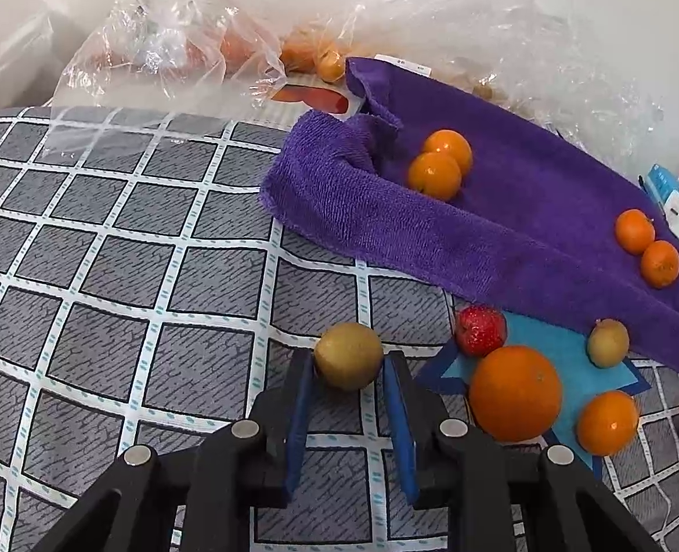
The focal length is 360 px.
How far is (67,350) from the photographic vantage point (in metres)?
0.105

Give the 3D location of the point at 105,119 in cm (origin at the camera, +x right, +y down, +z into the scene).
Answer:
(-15.4, -10.1, 18.1)

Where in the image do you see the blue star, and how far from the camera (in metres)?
[556, 349], 0.161 metres

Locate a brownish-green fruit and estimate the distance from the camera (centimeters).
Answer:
(349, 356), 11.3 centimeters

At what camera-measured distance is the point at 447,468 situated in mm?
69

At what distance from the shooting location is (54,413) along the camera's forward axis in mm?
89

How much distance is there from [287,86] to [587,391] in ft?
1.076

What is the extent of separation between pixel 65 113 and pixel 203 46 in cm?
11.5

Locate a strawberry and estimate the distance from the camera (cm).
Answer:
(479, 330), 13.7 cm

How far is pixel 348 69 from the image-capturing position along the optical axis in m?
0.269

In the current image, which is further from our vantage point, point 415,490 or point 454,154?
point 454,154

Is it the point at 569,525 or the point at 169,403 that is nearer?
the point at 569,525

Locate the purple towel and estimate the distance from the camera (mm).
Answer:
(498,227), 148 mm

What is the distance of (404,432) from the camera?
0.081 metres

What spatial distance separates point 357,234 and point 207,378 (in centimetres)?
8.9

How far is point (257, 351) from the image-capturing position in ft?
0.405

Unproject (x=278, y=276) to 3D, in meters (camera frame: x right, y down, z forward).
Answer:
(-0.025, 0.000, 0.147)

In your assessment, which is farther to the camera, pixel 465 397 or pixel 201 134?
pixel 201 134

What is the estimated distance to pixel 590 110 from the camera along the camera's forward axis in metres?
0.329

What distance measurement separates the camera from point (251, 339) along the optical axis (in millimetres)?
126

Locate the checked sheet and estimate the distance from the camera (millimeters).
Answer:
(92, 274), 128 millimeters

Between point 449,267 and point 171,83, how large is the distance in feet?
0.716
